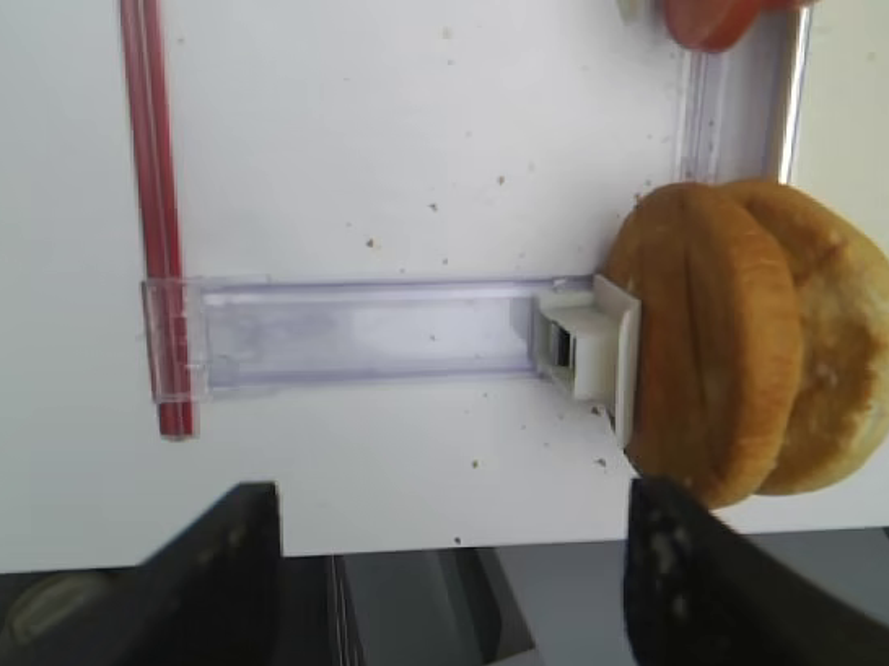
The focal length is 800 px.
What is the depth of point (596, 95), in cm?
24.7
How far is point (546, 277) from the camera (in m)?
0.26
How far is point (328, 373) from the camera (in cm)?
26.1
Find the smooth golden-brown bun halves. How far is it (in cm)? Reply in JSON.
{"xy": [757, 360], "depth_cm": 17.9}
